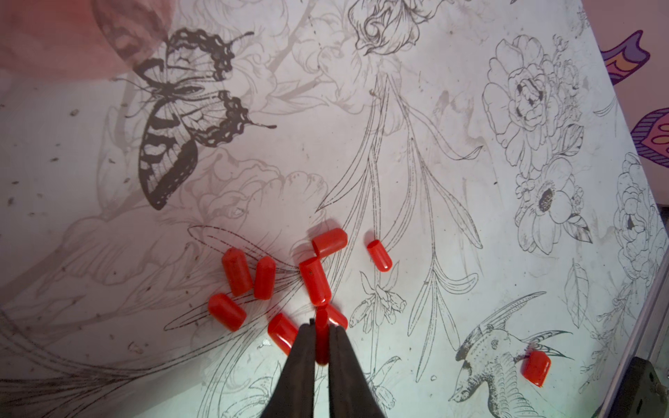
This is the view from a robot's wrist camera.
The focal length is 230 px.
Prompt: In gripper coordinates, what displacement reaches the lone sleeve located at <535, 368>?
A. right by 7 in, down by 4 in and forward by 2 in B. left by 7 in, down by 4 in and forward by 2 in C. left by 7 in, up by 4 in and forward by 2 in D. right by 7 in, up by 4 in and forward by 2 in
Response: A

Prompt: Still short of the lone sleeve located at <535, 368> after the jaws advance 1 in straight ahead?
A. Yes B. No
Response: A

